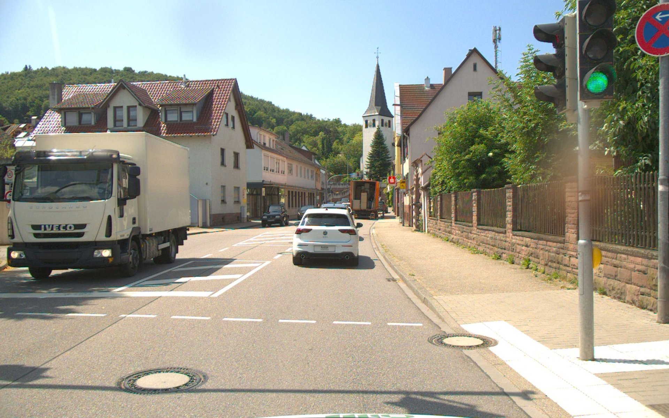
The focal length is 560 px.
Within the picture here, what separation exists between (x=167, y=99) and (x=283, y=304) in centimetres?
3988

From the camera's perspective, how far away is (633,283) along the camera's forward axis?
316 inches

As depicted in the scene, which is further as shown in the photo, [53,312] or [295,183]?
[295,183]

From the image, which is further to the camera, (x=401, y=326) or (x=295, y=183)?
(x=295, y=183)

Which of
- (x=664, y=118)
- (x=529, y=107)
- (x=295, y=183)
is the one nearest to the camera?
(x=664, y=118)

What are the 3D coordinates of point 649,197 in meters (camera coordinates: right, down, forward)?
(4.31, -0.11, 7.84)

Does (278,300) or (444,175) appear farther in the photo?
(444,175)

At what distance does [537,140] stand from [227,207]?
3640 cm

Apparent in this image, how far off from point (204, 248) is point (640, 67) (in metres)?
17.0

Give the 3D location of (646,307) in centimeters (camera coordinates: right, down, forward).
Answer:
(413, 131, 758)

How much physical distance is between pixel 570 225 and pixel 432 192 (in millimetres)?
16922

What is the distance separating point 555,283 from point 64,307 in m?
8.01

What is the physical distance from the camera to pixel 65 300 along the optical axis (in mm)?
9004

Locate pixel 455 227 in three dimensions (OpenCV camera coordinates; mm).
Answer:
(4251, 774, 20599)

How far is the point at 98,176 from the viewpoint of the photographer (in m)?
12.9

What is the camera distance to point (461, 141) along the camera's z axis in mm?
21273

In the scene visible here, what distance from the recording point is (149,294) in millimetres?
9546

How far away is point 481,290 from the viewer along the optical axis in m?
9.64

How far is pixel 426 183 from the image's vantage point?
2862 centimetres

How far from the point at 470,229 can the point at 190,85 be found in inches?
1421

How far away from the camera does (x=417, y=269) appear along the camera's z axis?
1311cm

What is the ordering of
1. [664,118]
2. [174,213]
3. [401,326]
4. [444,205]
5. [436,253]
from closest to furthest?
[401,326]
[664,118]
[174,213]
[436,253]
[444,205]

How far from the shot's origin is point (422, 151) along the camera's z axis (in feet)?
128
